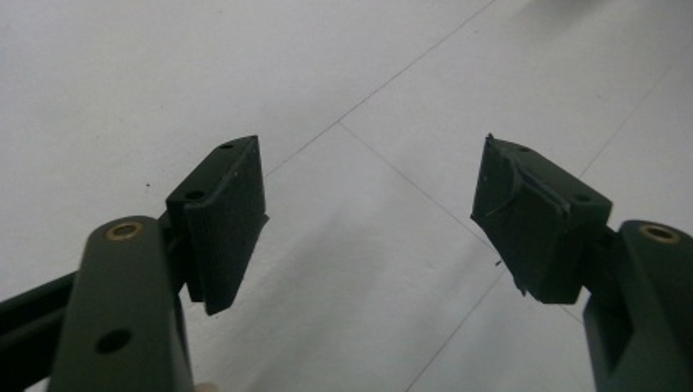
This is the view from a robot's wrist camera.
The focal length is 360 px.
What's the distance from my viewpoint to the surface at (53, 309)?

6.6 cm.

What's the spatial distance between the surface at (193, 36) and the surface at (53, 309)?

16.1 cm.

What is the depth value of the surface at (630, 30)?

18.7 cm.

Determine whether the surface at (128, 155) or the surface at (306, 64) is closer to the camera.

The surface at (128, 155).

How far apart, point to point, are the surface at (391, 351) and the surface at (630, 30)?

20.7 cm.

Of the two, the surface at (193, 36) and the surface at (134, 173), which one is farther back?

The surface at (193, 36).

How far away from the viewer does the surface at (391, 351) sit?

11.8 cm.

